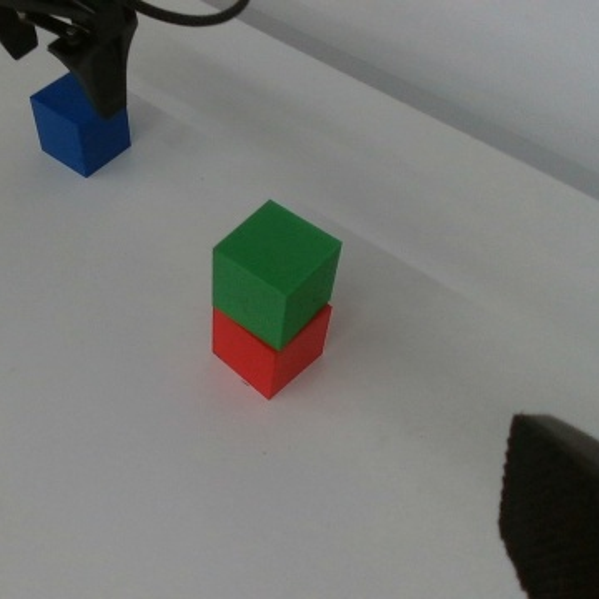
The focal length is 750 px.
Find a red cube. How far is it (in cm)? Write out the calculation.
Location: (272, 353)
Opposite edges: (215, 354), (322, 351)
Size in pixels = √((322 - 215)² + (354 - 351)²) = 107 px
Actual size ≈ 6.4 cm
Distance from the camera = focal length · actual size / size in pixels = 750 · 6.4 / 107 = 44.9 cm
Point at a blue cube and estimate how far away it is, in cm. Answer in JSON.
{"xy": [77, 127], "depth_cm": 53.2}
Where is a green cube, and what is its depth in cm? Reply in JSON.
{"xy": [277, 270], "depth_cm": 38.2}
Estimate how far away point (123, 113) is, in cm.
56.1
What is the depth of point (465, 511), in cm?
40.7
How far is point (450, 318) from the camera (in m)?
0.487
